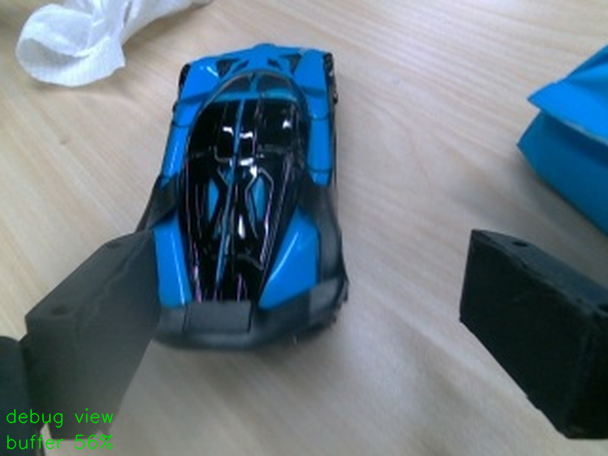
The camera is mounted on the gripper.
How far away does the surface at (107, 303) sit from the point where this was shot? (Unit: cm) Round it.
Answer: Around 7cm
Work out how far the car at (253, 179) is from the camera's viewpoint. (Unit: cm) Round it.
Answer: Around 13cm
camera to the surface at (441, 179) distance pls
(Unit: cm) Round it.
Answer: Around 16cm
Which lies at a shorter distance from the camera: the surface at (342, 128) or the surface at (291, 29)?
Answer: The surface at (342, 128)
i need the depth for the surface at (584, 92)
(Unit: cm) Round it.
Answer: Around 12cm
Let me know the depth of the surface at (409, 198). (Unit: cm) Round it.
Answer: Around 16cm
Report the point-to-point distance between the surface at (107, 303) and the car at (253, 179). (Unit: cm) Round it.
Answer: Around 7cm
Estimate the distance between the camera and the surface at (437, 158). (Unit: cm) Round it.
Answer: Around 17cm
